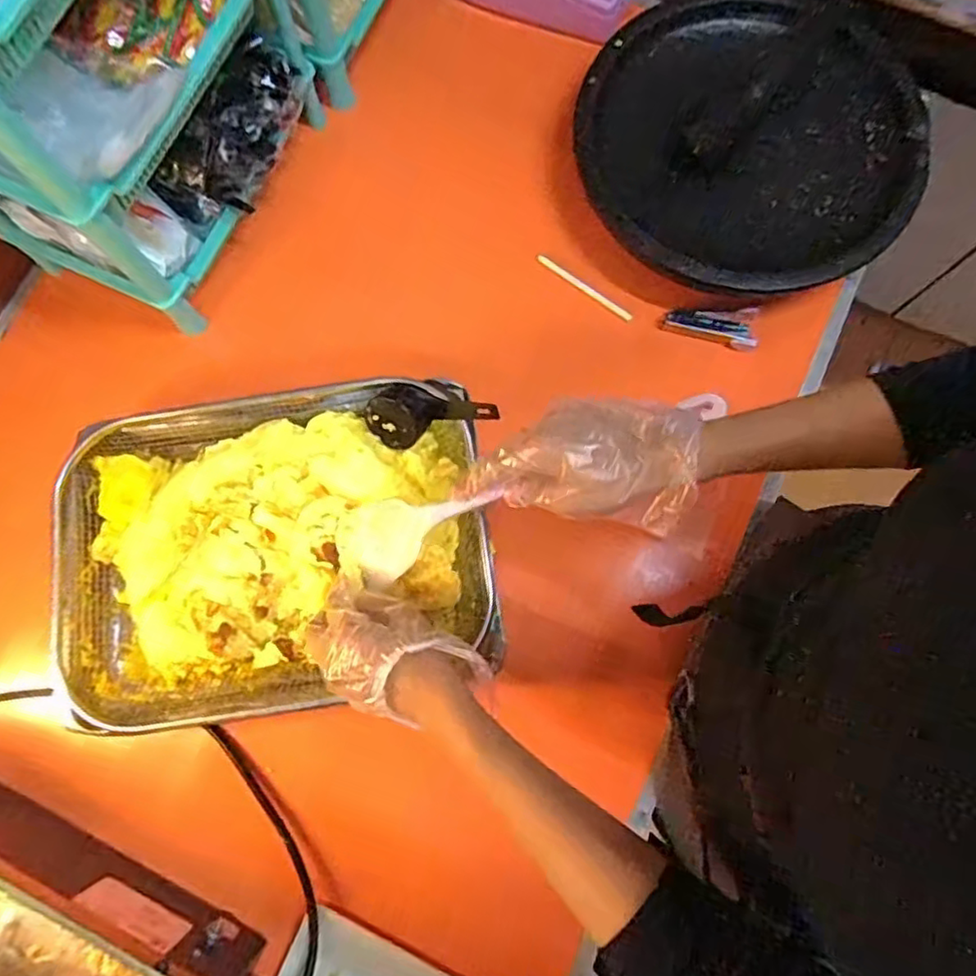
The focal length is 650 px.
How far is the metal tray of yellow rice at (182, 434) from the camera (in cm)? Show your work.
Opposite edges: (50, 604), (488, 535)
True size across the view ≈ 39.6 cm
Apparent size = √((488 − 50)² + (604 − 535)²) = 443 px
Distance from the camera = focal length × true size / apparent size = 650 × 39.6 / 443 = 58.1 cm
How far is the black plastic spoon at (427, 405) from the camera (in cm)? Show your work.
Opposite edges: (380, 441), (494, 404)
True size across the view ≈ 10.5 cm
Apparent size = √((494 − 380)² + (441 − 404)²) = 120 px
Distance from the camera = focal length × true size / apparent size = 650 × 10.5 / 120 = 56.9 cm
